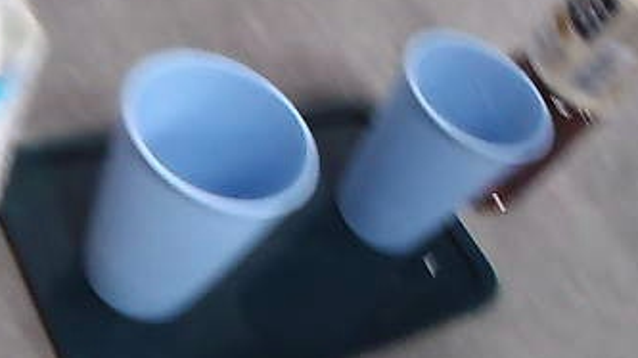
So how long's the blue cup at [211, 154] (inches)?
My estimate is 4.5 inches.

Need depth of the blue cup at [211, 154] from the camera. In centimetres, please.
That's 40.6 centimetres.

